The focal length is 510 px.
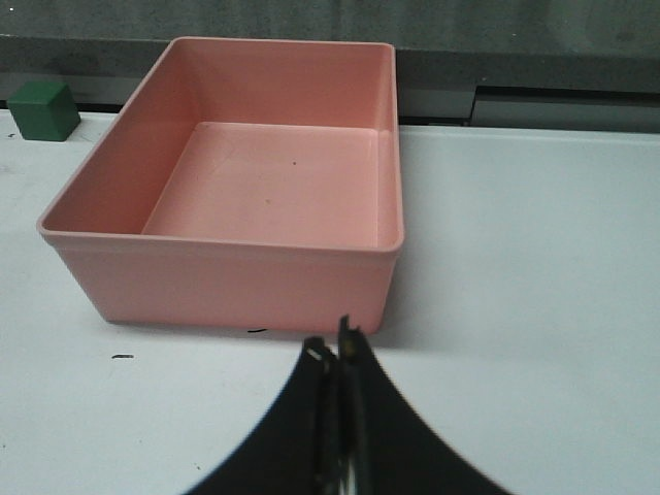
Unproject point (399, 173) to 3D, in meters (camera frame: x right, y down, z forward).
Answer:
(0.053, -0.045, 0.369)

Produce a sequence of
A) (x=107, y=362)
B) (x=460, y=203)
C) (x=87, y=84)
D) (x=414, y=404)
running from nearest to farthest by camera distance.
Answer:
(x=414, y=404) < (x=107, y=362) < (x=460, y=203) < (x=87, y=84)

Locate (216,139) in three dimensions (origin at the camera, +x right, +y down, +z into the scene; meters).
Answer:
(-0.128, -0.111, 0.588)

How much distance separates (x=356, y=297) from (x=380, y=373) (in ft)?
0.863

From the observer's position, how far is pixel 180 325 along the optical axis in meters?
0.399

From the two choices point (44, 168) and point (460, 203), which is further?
point (44, 168)

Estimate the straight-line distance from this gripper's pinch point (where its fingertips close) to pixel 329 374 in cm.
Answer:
2.3

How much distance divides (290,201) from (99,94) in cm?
30.1

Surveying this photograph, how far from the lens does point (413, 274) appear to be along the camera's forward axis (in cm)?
44.0

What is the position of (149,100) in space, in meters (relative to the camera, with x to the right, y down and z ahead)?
(-0.169, -0.128, 0.485)

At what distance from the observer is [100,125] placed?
608 mm

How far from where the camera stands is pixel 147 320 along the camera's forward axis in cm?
39.4

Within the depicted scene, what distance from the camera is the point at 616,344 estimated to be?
38.8 centimetres

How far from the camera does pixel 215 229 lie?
477 millimetres

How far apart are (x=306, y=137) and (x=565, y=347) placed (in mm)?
352

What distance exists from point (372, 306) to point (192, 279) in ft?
0.421

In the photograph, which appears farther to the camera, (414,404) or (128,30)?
(128,30)

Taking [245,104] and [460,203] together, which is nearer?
[460,203]

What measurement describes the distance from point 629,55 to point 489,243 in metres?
0.278

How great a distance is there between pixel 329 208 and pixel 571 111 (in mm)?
327

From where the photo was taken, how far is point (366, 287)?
0.346 meters

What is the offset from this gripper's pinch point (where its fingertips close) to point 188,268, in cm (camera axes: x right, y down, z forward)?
(-9.6, -1.0, 22.7)

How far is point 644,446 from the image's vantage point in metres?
0.330

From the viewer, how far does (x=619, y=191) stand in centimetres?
52.6

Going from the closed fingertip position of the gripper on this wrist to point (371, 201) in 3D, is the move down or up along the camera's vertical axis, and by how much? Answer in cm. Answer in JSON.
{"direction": "up", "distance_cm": 6.6}

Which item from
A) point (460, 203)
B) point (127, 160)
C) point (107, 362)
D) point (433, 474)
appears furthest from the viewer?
point (460, 203)

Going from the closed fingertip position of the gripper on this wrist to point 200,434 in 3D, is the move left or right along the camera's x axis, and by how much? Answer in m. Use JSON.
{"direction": "left", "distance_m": 0.086}
